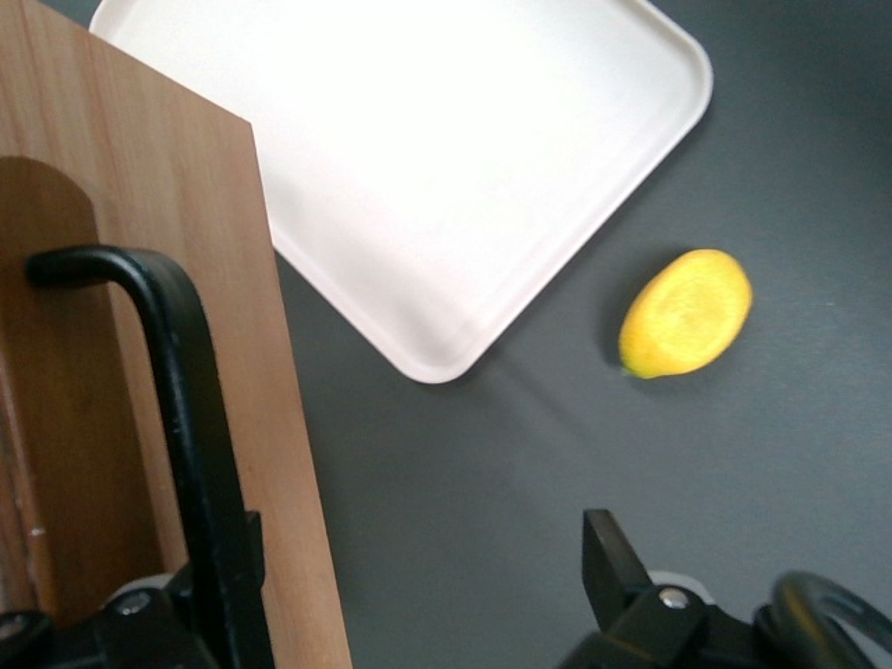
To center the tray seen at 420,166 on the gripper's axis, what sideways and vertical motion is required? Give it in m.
Left: 0.013 meters and up: 0.139 meters
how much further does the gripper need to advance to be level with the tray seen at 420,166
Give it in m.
0.228 meters
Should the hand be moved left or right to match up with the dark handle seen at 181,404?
Left
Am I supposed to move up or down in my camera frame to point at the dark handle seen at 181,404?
Up
